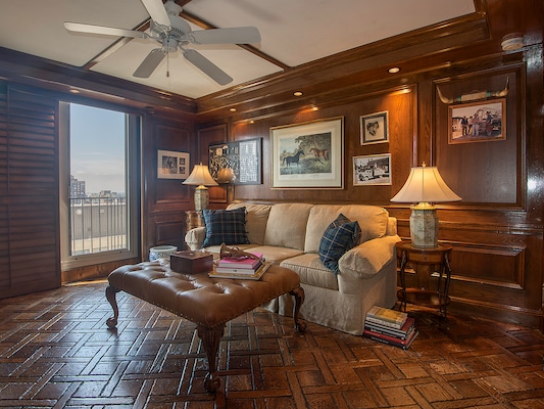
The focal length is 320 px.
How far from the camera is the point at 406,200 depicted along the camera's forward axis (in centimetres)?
260

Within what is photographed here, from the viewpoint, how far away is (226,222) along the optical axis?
3682 millimetres

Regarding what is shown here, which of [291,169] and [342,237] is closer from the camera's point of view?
[342,237]

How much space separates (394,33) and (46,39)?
302 cm

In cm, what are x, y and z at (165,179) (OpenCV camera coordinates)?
(-160, -38, 481)

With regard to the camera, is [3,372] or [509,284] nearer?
[3,372]

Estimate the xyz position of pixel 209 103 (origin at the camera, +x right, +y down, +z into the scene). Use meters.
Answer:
(-0.89, -1.44, 4.58)

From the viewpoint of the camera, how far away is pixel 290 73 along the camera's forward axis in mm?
3501

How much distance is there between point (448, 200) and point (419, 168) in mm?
346

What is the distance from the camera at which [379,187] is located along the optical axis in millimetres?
3375

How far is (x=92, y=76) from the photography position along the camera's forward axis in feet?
11.8

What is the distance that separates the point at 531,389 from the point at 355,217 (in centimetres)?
172

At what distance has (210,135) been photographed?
198 inches

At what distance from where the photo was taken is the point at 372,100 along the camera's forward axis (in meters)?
3.39

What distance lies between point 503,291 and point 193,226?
3.69 metres

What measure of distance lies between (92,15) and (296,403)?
2991 mm

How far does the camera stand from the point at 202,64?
2.46 metres

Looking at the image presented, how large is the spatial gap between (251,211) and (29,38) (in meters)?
2.66

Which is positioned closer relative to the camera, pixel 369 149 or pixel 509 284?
pixel 509 284

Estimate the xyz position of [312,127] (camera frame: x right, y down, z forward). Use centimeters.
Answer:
(49, -92, 383)

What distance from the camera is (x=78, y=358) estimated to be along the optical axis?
2090 millimetres

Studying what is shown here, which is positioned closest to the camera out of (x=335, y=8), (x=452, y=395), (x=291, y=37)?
(x=452, y=395)

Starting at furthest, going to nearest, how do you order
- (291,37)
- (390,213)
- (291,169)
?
1. (291,169)
2. (390,213)
3. (291,37)
